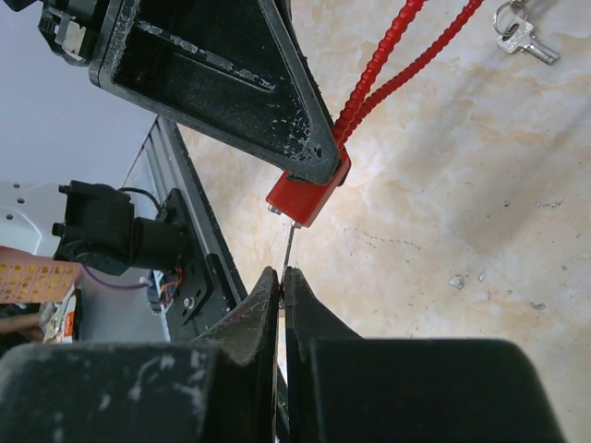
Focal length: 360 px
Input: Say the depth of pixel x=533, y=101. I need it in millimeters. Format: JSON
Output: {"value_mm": 207}
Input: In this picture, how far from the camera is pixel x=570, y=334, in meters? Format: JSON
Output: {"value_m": 0.174}
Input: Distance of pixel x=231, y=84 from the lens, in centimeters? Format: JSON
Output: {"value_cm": 12.3}
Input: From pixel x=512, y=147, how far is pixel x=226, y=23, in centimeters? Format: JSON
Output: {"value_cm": 17.7}
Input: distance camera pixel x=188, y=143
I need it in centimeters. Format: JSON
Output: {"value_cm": 54.6}
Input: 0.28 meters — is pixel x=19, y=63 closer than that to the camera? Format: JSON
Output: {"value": false}
